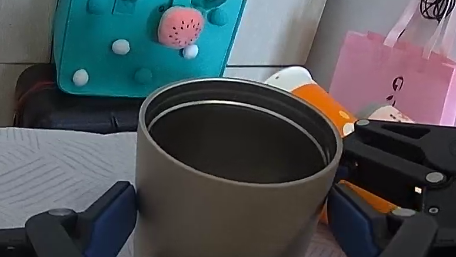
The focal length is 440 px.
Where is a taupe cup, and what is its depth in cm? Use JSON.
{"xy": [237, 161], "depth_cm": 18.3}
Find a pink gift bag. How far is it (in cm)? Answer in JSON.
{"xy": [377, 71], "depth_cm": 92.5}
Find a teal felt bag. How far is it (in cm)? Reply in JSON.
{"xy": [135, 26], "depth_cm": 65.3}
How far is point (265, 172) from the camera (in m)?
0.180
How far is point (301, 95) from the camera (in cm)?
29.7
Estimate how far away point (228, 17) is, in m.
0.724
